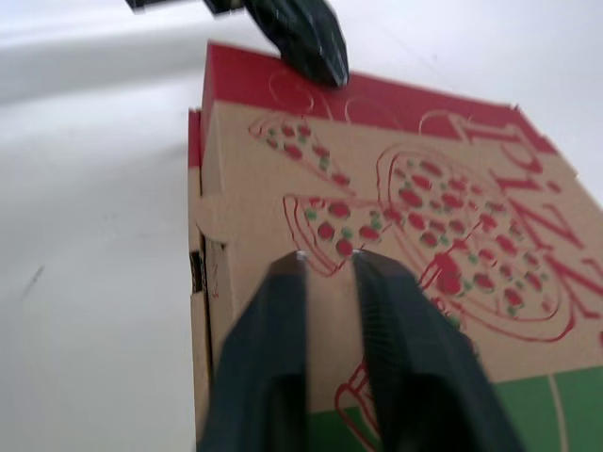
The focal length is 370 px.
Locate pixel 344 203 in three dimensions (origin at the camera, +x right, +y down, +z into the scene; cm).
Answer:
(1.5, -0.8, 14.0)

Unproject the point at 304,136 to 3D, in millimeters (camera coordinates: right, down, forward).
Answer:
(0, -38, 155)

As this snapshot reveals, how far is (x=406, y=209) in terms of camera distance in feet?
0.489

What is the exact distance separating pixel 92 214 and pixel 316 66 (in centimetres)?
15.5

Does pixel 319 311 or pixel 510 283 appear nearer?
pixel 319 311

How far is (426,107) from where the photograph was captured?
206 millimetres

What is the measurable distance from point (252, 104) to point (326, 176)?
44mm

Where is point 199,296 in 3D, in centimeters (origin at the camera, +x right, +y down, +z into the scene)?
(-3.8, 2.5, 13.3)

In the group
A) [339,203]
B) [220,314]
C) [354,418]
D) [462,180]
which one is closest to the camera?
[354,418]

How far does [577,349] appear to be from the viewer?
133 mm

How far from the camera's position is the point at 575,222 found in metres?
0.187

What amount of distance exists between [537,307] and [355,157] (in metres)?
0.092

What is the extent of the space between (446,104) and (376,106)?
5.5cm

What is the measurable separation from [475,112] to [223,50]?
151 millimetres

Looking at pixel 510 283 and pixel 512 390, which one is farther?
pixel 510 283

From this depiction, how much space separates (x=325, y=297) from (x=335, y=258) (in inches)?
0.64

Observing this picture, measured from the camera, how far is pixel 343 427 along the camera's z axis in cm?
8.7

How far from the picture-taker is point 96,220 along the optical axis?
21.7 cm

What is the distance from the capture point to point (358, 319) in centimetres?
10.7

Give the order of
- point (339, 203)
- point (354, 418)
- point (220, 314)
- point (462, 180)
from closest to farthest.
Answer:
point (354, 418) → point (220, 314) → point (339, 203) → point (462, 180)

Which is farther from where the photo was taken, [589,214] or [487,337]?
[589,214]

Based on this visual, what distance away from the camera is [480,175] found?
0.602 ft

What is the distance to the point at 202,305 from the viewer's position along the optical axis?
5.10 inches
